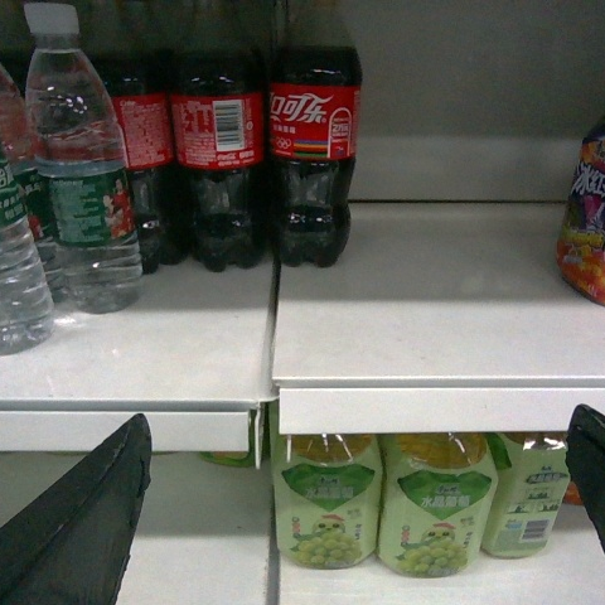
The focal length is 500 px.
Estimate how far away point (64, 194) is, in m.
0.36
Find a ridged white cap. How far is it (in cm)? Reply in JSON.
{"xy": [43, 25], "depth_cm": 32.5}
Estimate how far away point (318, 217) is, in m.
0.45
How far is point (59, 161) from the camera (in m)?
0.35
